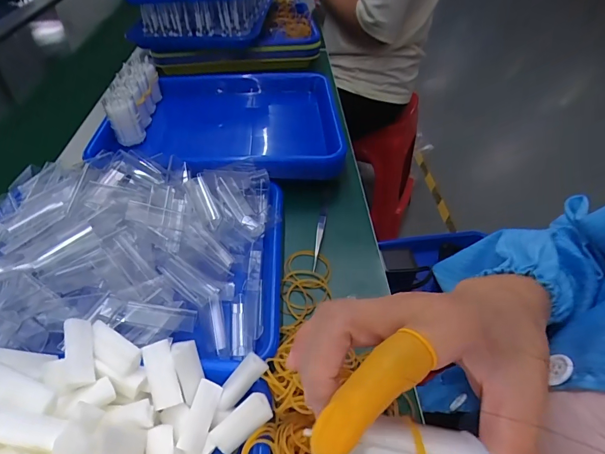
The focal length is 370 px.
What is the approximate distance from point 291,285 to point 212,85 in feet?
1.348

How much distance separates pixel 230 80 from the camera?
2.058 feet

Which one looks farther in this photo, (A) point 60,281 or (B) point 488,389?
(A) point 60,281

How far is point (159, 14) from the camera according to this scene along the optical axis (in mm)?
686

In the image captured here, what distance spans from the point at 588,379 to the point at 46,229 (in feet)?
1.359

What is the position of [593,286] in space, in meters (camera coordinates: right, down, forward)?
(0.200, 0.041, 0.282)

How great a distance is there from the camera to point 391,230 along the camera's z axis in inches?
61.44

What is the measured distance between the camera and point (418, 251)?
0.800m

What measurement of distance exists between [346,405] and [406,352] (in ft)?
0.110

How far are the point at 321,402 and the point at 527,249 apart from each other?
20.5 centimetres

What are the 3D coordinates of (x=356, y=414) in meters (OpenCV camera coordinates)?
(0.020, 0.071, 0.145)

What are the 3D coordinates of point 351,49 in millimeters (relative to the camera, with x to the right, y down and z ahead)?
(136, -506, 1086)

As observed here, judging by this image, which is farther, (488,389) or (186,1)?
(186,1)

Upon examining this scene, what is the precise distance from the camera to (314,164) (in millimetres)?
470

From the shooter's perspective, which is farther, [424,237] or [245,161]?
[424,237]

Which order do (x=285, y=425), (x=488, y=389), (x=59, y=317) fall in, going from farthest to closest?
(x=59, y=317), (x=285, y=425), (x=488, y=389)

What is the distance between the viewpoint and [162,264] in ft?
1.092

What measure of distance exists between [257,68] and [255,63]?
2.0 cm

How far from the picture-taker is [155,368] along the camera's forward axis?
10.36 inches

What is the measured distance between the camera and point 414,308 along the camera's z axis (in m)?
0.182

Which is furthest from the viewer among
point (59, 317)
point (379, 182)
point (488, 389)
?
point (379, 182)

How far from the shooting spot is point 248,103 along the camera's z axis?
2.079 ft

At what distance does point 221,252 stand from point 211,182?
8.6 centimetres
